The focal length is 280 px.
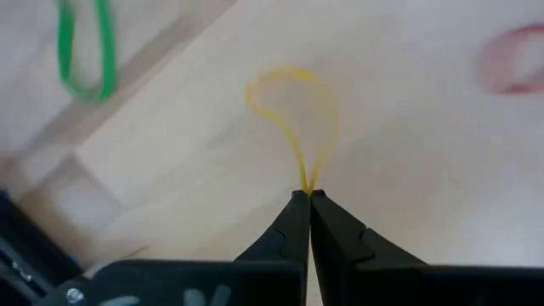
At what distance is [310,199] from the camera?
0.319 ft

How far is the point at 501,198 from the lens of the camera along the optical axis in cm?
15.1

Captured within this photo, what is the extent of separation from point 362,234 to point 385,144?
3.57 inches

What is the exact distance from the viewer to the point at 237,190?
0.16 m

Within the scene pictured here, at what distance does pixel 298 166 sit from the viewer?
15.4 centimetres

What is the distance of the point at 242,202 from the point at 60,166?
0.369 ft

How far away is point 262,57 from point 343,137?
2.36 inches

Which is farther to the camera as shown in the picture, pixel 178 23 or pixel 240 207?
pixel 240 207

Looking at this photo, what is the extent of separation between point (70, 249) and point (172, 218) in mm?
77

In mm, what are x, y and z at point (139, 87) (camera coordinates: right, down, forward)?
(-74, -37, 149)

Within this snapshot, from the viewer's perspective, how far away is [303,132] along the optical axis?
149 mm

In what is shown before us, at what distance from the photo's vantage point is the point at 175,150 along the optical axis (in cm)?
15.7

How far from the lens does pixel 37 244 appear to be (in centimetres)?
17.2

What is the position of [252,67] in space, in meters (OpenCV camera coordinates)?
(-0.011, -0.046, 0.143)

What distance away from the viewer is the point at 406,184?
153mm
